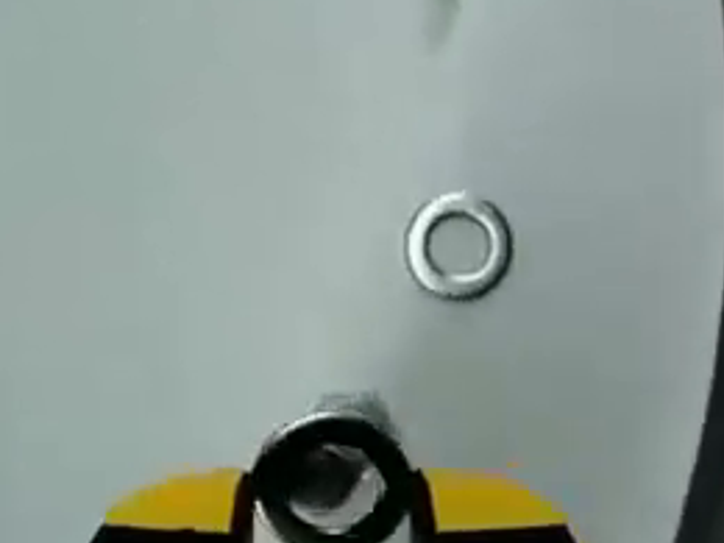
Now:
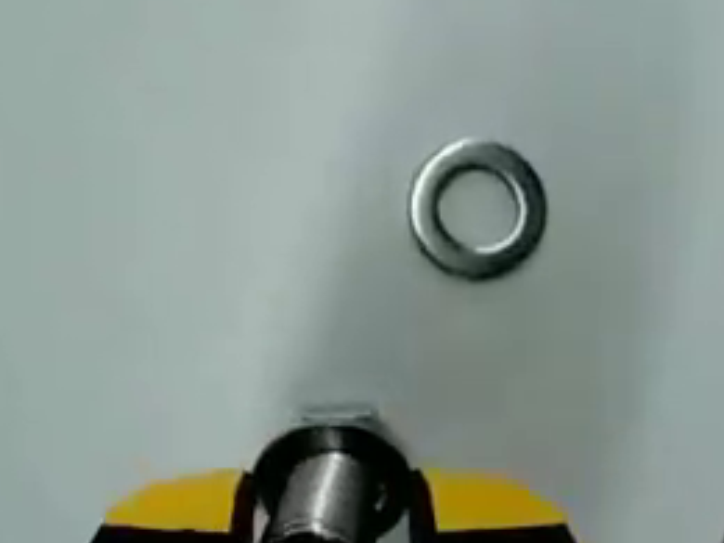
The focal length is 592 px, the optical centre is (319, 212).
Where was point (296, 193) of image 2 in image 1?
[319, 234]
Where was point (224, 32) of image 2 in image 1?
[266, 108]
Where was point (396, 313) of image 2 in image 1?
[394, 328]
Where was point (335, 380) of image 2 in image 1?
[338, 386]
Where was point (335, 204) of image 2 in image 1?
[349, 243]
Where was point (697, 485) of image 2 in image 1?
[650, 483]
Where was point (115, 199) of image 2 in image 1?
[177, 235]
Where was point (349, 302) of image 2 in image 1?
[357, 319]
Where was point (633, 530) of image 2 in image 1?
[593, 519]
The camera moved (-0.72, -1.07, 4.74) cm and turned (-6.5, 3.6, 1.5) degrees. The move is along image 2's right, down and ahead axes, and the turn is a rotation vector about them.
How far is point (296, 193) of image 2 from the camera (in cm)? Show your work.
In image 1: (319, 234)
Lens distortion: small
Without the rotation = (319, 234) rotated by (6.5, -3.6, -1.5) degrees = (281, 167)
Shift in y = 167 - 193 = -26 px
Pixels from centre = 167 - 212 = -45 px
Depth = (focal length × move down - pixels from centre × move ahead) / shift = (592 × (-1.07) - (-45) × 4.74) / (-26) = (-633.44 - (-213.3)) / (-26) = -420.14 / (-26) = 16.2 cm
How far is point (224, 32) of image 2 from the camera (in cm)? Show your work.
In image 1: (266, 108)
Lens distortion: too large to triangulate
Depth by eye ≈ 17.1 cm
